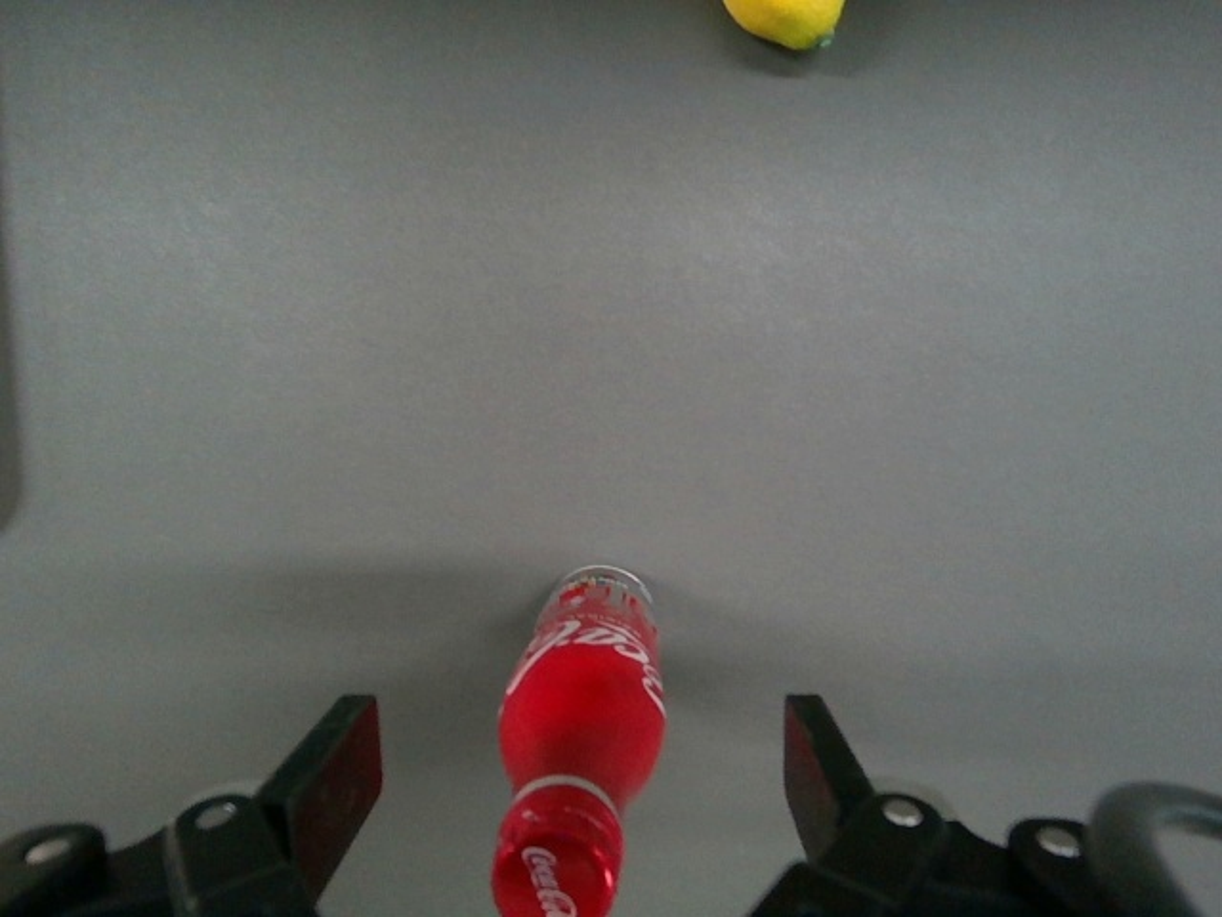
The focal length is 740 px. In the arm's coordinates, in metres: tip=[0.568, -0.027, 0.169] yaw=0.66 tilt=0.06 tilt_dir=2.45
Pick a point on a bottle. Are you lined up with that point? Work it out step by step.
Bottle: at (583, 715)
Where the gripper would land: (605, 550)
Offset right in the image ≈ -0.002 m
Offset up in the image ≈ -0.015 m
Image right, in the arm's axes = (cos(yaw), sin(yaw)) = (cos(0.66), sin(0.66)) = (0.790, 0.613)
Image up, in the arm's axes = (-sin(yaw), cos(yaw)) = (-0.613, 0.790)
Move = offset right × image right + offset up × image up = -0.002 × (0.790, 0.613) + (-0.015) × (-0.613, 0.790) = (0.008, -0.013) m
Target = tip + move = (0.568, -0.027) + (0.008, -0.013) = (0.576, -0.040) m
Distance to move = √(0.008² + (-0.013)²) = 0.015 m
Lined up (within 0.02 m)? 0.015 < 0.02, so yes
